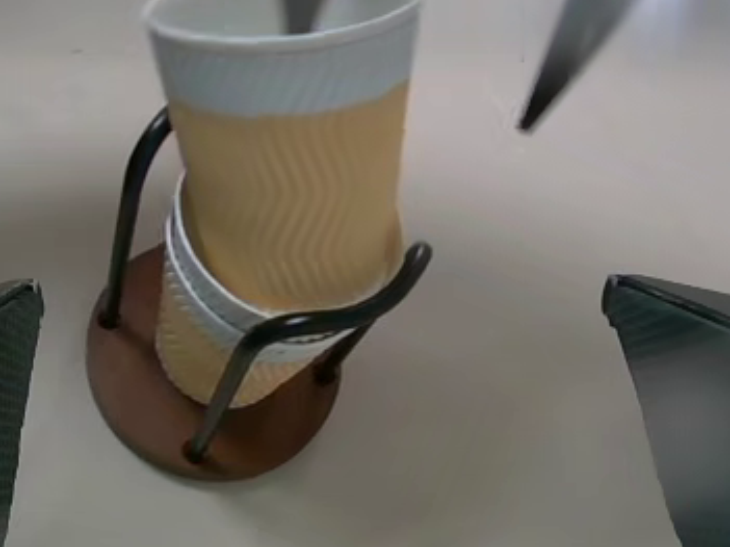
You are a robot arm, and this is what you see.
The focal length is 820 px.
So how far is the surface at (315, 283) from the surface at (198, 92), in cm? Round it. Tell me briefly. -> approx 7 centimeters
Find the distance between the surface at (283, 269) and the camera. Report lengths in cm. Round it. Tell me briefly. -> The surface at (283, 269) sits about 24 centimeters away.
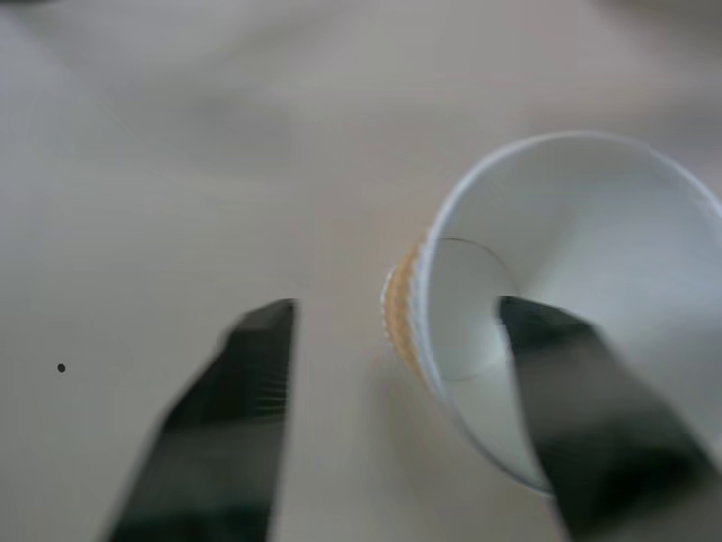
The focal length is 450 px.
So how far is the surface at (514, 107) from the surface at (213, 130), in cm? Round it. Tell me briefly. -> approx 12 centimeters
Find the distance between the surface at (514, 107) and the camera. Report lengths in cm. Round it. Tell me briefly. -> The surface at (514, 107) sits about 19 centimeters away.
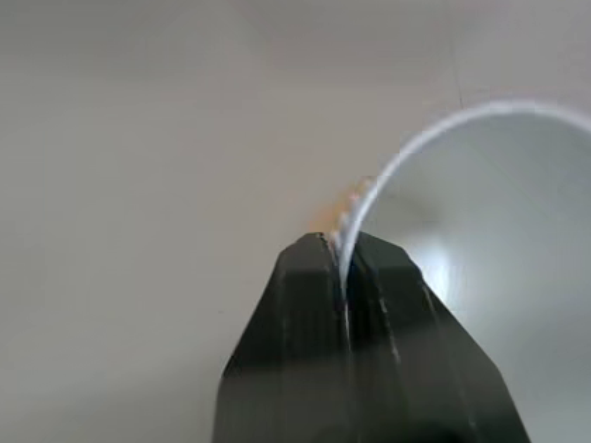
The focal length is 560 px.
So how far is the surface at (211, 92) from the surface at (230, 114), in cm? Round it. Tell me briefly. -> approx 1 centimeter
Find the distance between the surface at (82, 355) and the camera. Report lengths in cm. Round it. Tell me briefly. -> The surface at (82, 355) sits about 15 centimeters away.
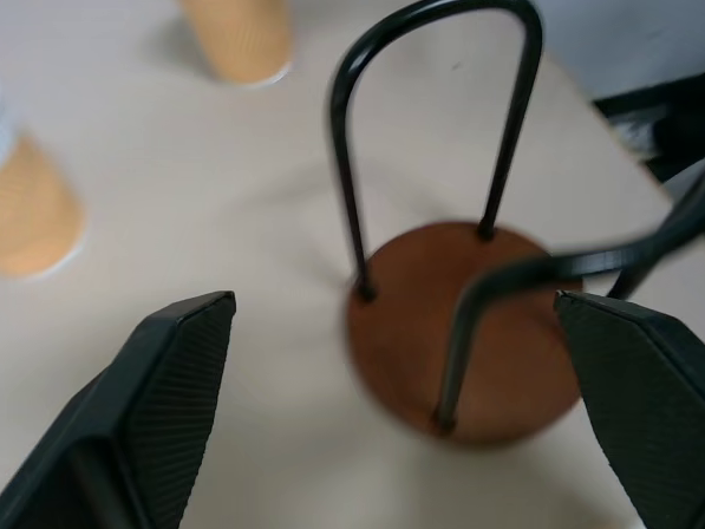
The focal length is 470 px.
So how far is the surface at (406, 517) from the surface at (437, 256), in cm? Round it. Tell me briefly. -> approx 11 centimeters
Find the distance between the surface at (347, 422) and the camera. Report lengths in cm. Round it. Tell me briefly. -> The surface at (347, 422) sits about 19 centimeters away.
